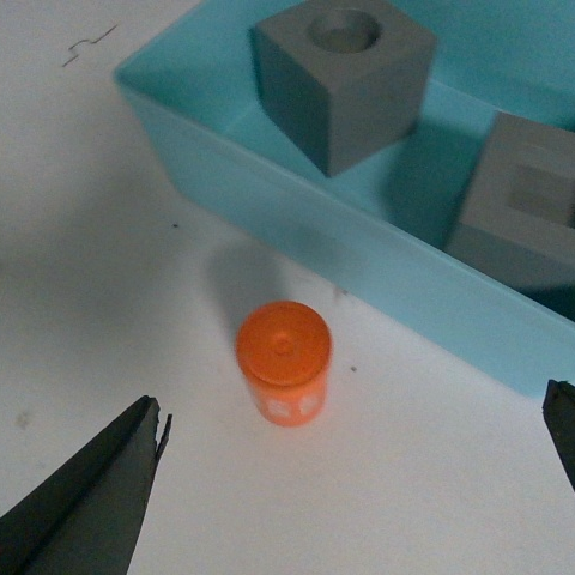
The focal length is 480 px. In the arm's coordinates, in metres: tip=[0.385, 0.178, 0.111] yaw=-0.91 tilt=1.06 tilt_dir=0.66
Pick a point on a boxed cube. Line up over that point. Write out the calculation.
Boxed cube: at (343, 65)
Going straight down, the gripper lands at: (306, 511)
Offset right in the picture ~ 0.022 m
Offset up in the picture ~ 0.253 m
Picture right, in the arm's axes = (cos(yaw), sin(yaw)) = (cos(-0.91), sin(-0.91)) = (0.614, -0.790)
Picture up, in the arm's axes = (-sin(yaw), cos(yaw)) = (0.790, 0.614)
Move = offset right * picture right + offset up * picture up = 0.022 * (0.614, -0.790) + 0.253 * (0.790, 0.614) = (0.213, 0.138) m
New position = tip + move = (0.385, 0.178) + (0.213, 0.138) = (0.598, 0.316) m
Distance to move = sqrt(0.213**2 + 0.138**2) = 0.254 m
Already lined up (within 0.02 m)? 0.254 >= 0.02, so no
